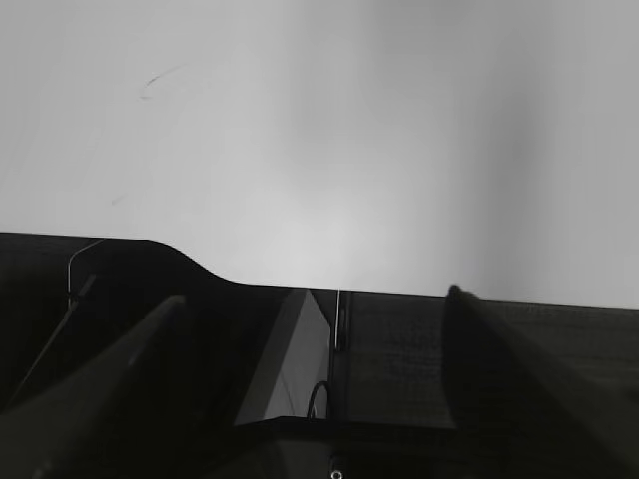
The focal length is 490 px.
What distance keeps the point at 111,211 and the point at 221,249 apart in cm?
6.7

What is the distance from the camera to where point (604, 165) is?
0.836 ft

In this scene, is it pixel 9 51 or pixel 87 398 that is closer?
pixel 87 398

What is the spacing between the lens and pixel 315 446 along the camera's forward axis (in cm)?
29.6

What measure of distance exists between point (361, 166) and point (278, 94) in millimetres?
58

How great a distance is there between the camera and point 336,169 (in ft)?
0.87

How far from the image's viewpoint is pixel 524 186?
26.0 centimetres

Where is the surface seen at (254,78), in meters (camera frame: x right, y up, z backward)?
(-0.036, 0.075, -0.258)

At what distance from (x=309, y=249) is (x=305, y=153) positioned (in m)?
0.05

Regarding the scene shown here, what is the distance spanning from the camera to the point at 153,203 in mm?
278

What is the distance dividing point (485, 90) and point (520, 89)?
1.7 centimetres

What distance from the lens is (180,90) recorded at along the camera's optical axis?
263mm

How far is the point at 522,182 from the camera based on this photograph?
26.0cm

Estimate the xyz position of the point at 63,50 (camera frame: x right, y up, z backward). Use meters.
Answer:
(-0.138, 0.091, -0.264)

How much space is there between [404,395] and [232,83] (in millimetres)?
787

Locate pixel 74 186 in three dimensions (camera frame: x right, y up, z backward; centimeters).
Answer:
(-14.0, 2.0, -27.9)

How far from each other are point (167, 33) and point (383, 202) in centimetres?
14.4

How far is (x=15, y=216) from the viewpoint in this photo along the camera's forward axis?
0.28 metres

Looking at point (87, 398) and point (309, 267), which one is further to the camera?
point (309, 267)

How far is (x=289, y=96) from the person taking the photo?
0.848ft
